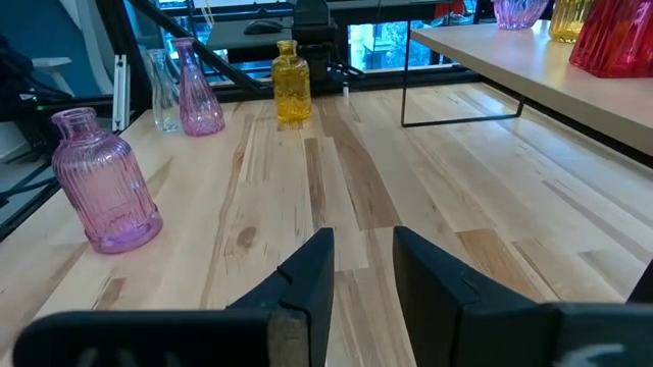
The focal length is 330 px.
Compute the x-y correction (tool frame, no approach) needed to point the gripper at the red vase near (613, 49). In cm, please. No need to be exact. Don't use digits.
Eighteen centimetres right; six centimetres up
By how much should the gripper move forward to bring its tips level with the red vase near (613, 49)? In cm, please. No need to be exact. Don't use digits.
Fourteen centimetres
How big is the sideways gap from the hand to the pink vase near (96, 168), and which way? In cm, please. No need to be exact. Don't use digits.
Twenty-one centimetres left
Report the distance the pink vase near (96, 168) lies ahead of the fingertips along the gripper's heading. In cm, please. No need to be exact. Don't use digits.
Seventeen centimetres
